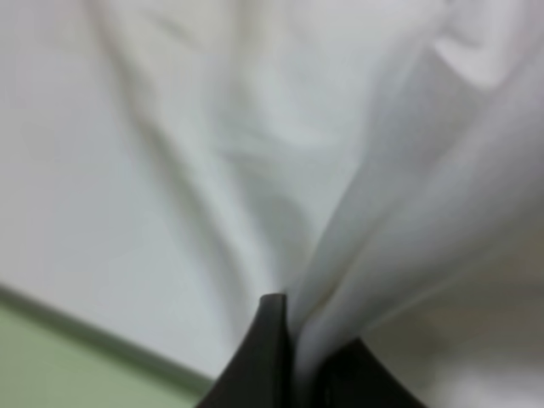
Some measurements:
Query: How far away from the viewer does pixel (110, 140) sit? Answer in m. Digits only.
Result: 0.222
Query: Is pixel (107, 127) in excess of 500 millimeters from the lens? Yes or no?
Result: no
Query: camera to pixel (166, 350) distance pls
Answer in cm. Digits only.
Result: 23.7
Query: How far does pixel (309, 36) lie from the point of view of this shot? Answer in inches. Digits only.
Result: 7.4
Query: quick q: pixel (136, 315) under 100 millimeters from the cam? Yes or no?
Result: no
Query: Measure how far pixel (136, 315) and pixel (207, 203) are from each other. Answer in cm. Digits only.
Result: 6.9
